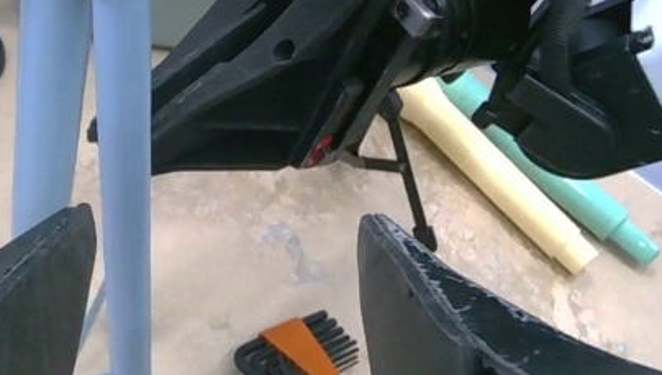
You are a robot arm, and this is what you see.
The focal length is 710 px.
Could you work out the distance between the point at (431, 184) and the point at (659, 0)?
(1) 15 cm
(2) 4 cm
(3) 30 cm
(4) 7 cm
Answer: 3
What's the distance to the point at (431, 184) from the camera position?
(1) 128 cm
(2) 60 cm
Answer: 2
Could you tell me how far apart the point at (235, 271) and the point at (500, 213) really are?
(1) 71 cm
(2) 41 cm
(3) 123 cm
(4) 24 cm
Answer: 4
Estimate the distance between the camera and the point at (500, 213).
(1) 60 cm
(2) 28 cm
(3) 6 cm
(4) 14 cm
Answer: 1
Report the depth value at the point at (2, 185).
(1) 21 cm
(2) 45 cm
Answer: 2
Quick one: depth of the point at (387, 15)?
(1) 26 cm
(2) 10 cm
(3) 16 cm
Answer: 1
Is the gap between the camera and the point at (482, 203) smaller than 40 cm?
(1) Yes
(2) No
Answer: 2
